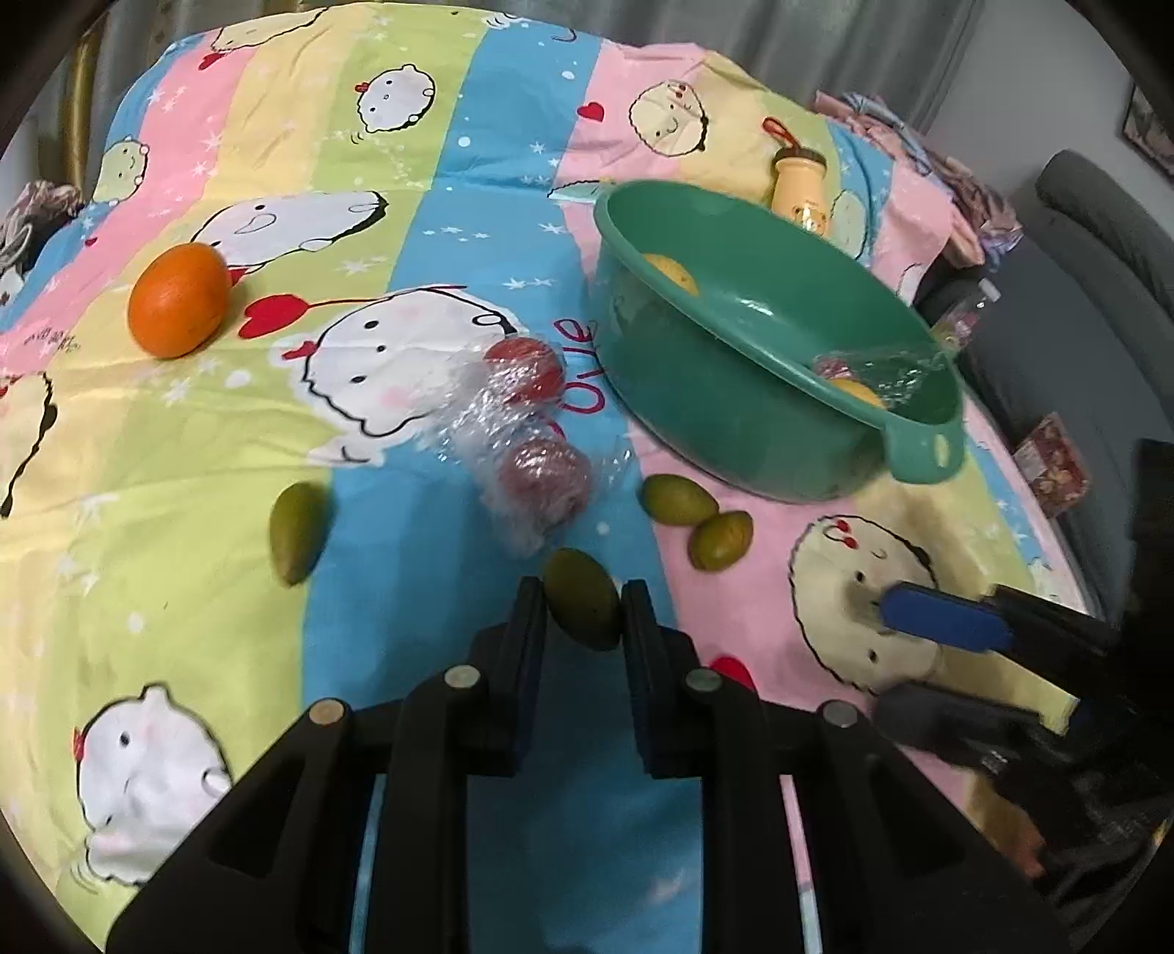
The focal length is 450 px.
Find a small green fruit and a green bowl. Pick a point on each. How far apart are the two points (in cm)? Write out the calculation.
Small green fruit: at (723, 538), depth ≈ 15.4 cm
Green bowl: at (715, 369), depth ≈ 14.2 cm
Offset across the image ≈ 5.8 cm
Depth offset = 15.4 - 14.2 = 1.2 cm
Distance = √(offset across the image² + depth offset²) = √(5.8² + 1.2²) = 5.9 cm
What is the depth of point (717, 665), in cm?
13.7
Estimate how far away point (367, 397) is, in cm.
16.7
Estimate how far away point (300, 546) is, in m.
0.116
